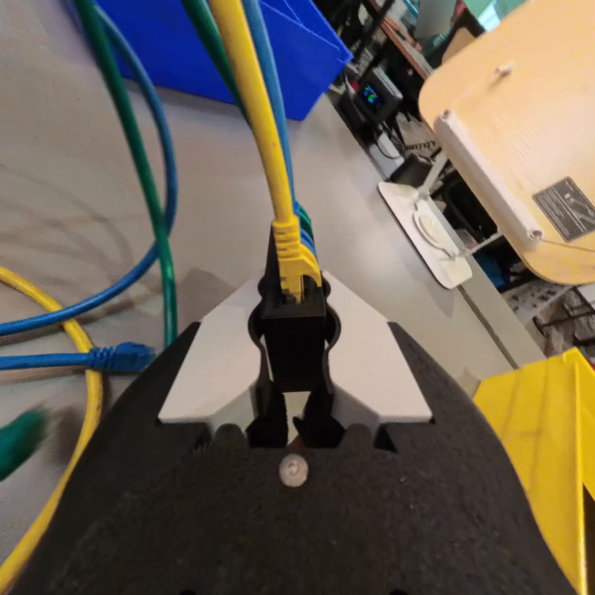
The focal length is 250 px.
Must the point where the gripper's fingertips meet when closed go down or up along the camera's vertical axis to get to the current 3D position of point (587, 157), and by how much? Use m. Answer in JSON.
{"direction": "up", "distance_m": 0.147}

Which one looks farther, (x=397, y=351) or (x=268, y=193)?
(x=268, y=193)

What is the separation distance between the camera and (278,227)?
79 mm

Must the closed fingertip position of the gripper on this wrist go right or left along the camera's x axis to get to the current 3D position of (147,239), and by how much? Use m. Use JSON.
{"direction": "left", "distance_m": 0.109}

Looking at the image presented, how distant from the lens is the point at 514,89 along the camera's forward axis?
317 millimetres

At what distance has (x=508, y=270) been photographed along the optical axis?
6.635 feet

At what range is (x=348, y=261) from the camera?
30.3cm

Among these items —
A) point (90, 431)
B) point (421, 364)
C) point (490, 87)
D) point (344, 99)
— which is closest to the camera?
point (421, 364)

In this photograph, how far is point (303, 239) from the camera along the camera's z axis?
0.319 ft

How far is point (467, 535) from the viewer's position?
41mm

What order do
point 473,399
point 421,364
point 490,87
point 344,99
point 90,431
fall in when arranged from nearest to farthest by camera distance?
1. point 421,364
2. point 90,431
3. point 473,399
4. point 490,87
5. point 344,99

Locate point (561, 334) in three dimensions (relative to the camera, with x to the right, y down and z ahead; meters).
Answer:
(3.297, 0.462, 3.112)

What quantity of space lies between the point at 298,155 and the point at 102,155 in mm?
237

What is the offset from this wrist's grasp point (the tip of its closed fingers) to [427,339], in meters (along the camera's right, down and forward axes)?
(0.166, 0.069, 0.164)

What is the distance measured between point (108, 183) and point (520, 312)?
243.9 centimetres

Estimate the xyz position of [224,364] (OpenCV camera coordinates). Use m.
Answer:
(-0.023, 0.021, 0.077)

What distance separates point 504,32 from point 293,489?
0.54 meters

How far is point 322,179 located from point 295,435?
1.061 feet

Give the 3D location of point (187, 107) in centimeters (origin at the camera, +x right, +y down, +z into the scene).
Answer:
(-11.9, -20.6, 27.1)

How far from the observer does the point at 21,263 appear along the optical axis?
0.453ft

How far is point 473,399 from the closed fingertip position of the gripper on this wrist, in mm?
297

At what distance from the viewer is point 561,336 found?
3.07 metres

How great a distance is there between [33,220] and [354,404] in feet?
0.68

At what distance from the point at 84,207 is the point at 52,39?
183mm

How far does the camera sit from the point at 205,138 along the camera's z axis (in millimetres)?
264

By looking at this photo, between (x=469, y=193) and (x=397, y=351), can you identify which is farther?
(x=469, y=193)

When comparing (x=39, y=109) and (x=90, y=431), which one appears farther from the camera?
(x=39, y=109)
